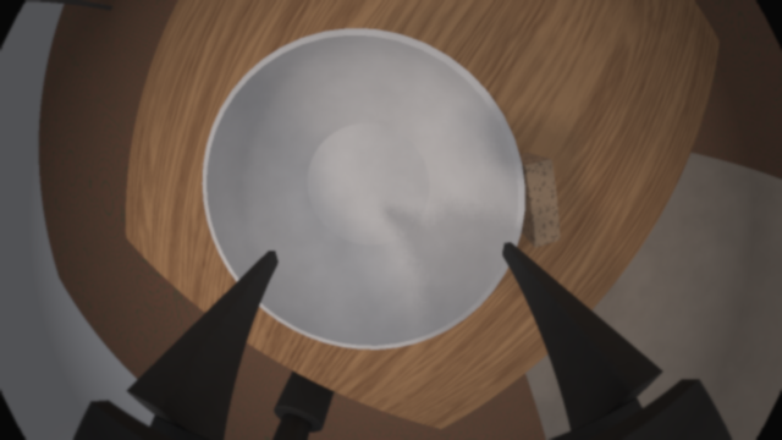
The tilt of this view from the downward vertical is 20°.
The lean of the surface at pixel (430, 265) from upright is 41°.
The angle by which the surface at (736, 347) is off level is 90°.
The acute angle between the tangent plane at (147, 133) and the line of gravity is 90°.
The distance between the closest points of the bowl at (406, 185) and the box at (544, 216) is 18 mm.
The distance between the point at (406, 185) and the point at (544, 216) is 109 mm.
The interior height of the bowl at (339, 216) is 75 mm.
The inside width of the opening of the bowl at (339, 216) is 194 mm.
